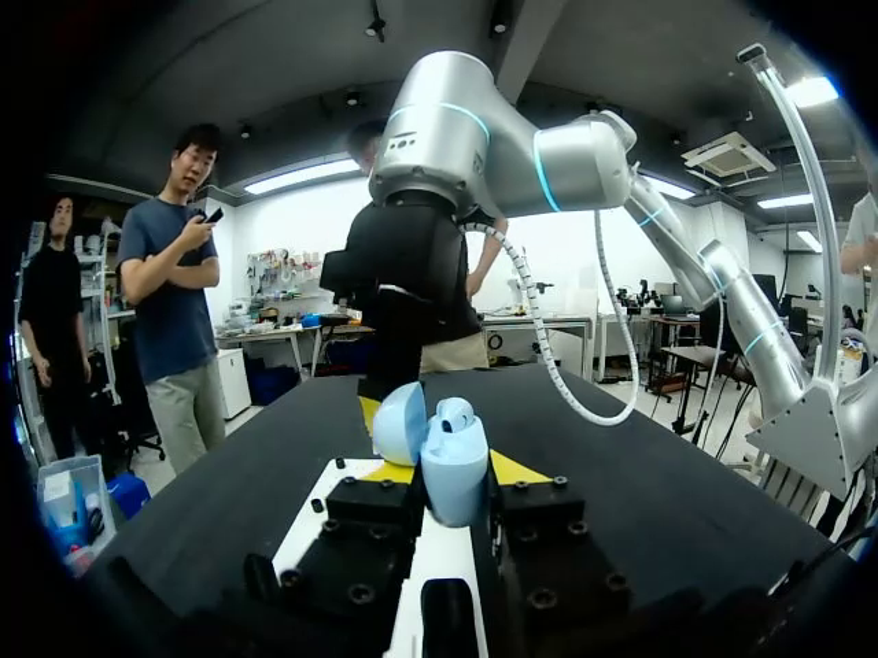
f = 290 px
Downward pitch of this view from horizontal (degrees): 6
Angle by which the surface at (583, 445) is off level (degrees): 0
